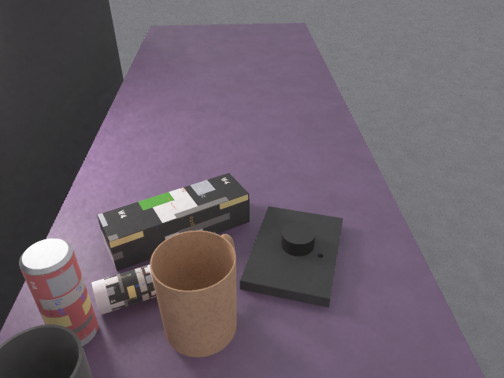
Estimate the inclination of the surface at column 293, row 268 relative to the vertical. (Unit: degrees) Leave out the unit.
90
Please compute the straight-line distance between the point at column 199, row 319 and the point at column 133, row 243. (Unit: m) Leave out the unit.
0.19
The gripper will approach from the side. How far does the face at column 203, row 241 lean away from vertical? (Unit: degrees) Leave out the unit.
1
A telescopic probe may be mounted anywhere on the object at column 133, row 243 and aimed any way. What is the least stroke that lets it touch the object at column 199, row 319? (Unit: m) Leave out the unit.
0.10
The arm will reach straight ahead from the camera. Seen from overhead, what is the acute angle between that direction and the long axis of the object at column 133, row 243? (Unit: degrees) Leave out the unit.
60
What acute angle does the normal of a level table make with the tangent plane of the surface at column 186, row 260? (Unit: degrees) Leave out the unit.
1
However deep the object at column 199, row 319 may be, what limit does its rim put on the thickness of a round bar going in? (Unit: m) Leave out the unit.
0.09
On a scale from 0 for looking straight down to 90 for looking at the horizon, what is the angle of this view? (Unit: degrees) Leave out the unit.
54
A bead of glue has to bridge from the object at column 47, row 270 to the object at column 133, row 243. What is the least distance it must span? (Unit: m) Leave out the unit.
0.08
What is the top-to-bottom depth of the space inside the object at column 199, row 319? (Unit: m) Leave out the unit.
0.11
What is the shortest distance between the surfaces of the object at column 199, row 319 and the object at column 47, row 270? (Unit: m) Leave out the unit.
0.08
